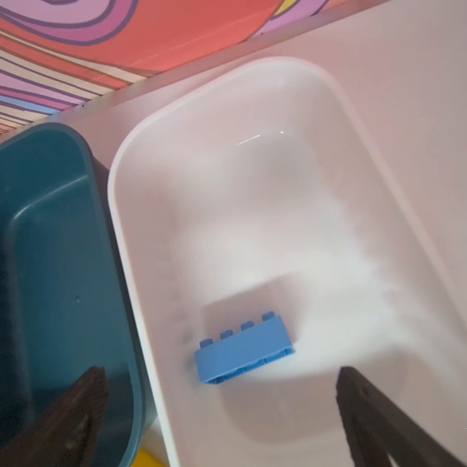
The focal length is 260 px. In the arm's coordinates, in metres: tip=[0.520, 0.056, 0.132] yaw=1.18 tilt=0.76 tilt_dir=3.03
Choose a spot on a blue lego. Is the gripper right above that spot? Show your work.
Blue lego: pixel (244, 351)
Where the gripper would land: (245, 347)
Error right in the picture ≈ 0.000 m
Error up in the picture ≈ -0.002 m
Picture right, in the arm's axes = (cos(yaw), sin(yaw)) = (cos(1.18), sin(1.18)) = (0.381, 0.925)
Picture up, in the arm's axes = (-sin(yaw), cos(yaw)) = (-0.925, 0.381)
Move = error right × picture right + error up × picture up = 0.000 × (0.381, 0.925) + (-0.002) × (-0.925, 0.381) = (0.002, -0.001) m
Target = tip + move = (0.520, 0.056) + (0.002, -0.001) = (0.522, 0.055) m
Distance to move = √(0.002² + (-0.001)²) = 0.002 m
Lined up (within 0.02 m)? 0.002 < 0.02, so yes
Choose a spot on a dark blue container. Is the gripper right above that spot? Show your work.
Dark blue container: pixel (26, 305)
Where the gripper would land: (245, 347)
Error right in the picture ≈ -0.216 m
Error up in the picture ≈ 0.026 m
Picture right, in the arm's axes = (cos(yaw), sin(yaw)) = (cos(1.18), sin(1.18)) = (0.381, 0.925)
Picture up, in the arm's axes = (-sin(yaw), cos(yaw)) = (-0.925, 0.381)
Move = error right × picture right + error up × picture up = -0.216 × (0.381, 0.925) + 0.026 × (-0.925, 0.381) = (-0.106, -0.190) m
Target = tip + move = (0.520, 0.056) + (-0.106, -0.190) = (0.414, -0.134) m
Distance to move = √((-0.106)² + (-0.190)²) = 0.218 m
Lined up (within 0.02 m)? 0.218 ≥ 0.02, so no
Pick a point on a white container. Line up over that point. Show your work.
White container: pixel (260, 219)
Where the gripper would land: (245, 347)
Error right in the picture ≈ 0.011 m
Error up in the picture ≈ 0.089 m
Picture right, in the arm's axes = (cos(yaw), sin(yaw)) = (cos(1.18), sin(1.18)) = (0.381, 0.925)
Picture up, in the arm's axes = (-sin(yaw), cos(yaw)) = (-0.925, 0.381)
Move = error right × picture right + error up × picture up = 0.011 × (0.381, 0.925) + 0.089 × (-0.925, 0.381) = (-0.078, 0.044) m
Target = tip + move = (0.520, 0.056) + (-0.078, 0.044) = (0.442, 0.100) m
Distance to move = √((-0.078)² + 0.044²) = 0.090 m
Lined up to begin with (within 0.02 m)? 0.090 ≥ 0.02, so no
